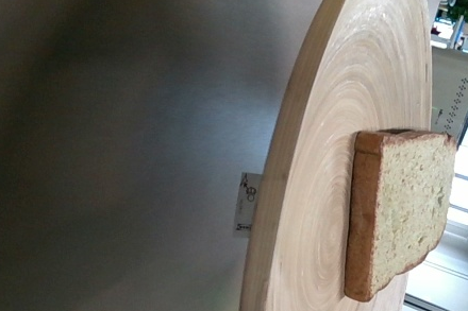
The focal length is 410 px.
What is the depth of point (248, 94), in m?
0.28
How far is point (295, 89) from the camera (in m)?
0.14
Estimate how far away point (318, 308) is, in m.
0.26
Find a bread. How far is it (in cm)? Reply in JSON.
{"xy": [402, 170], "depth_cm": 28.2}
